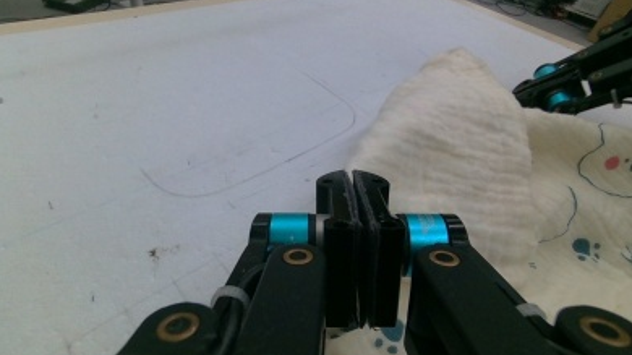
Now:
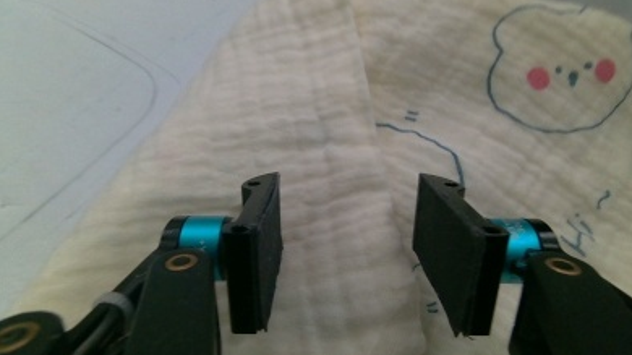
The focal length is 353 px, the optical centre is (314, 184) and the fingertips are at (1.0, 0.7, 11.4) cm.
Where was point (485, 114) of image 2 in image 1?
[572, 174]
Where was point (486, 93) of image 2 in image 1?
[577, 164]
